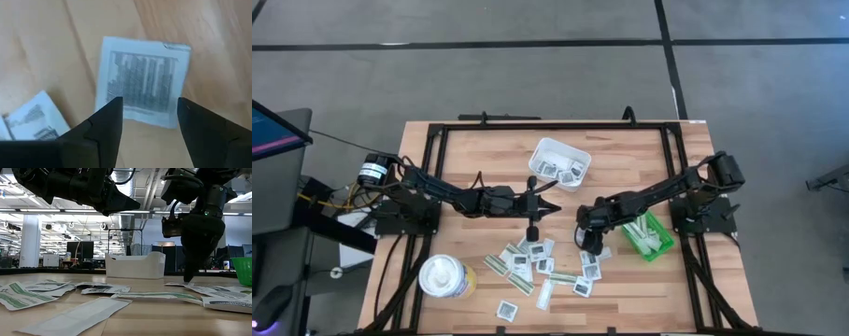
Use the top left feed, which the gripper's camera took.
Can you estimate how wide the square packet at (141,81) actually is?
(A) 11.5 cm
(B) 5.7 cm
(B)
